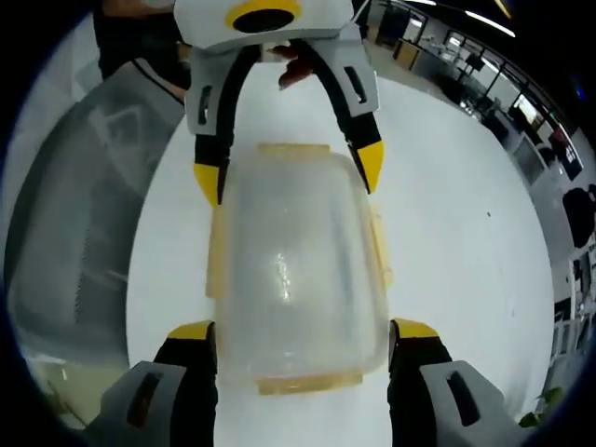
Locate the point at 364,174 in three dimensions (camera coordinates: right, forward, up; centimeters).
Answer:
(4.7, 13.6, 4.0)

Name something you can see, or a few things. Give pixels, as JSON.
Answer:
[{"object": "chair", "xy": [74, 214]}, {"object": "side latch", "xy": [380, 250]}]

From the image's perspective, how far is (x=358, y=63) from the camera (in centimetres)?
8.0

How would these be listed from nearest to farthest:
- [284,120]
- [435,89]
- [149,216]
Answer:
[149,216] < [284,120] < [435,89]

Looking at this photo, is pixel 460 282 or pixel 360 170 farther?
pixel 460 282

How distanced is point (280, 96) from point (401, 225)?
311 millimetres

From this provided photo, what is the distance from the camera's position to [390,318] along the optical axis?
0.574 ft

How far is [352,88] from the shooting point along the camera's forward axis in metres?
0.092

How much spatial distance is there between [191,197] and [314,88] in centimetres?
33.7

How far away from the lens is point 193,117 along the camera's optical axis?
0.105 meters

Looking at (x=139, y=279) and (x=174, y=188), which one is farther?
(x=174, y=188)

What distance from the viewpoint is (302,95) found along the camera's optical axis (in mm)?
320

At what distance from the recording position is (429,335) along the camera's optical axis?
0.237ft

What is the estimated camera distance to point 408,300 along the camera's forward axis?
0.605 feet

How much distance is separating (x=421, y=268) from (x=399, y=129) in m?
0.269

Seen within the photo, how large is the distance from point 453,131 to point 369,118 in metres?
0.514

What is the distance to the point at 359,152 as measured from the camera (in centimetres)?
12.3

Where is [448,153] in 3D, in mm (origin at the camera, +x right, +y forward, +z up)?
(319, 316, 165)
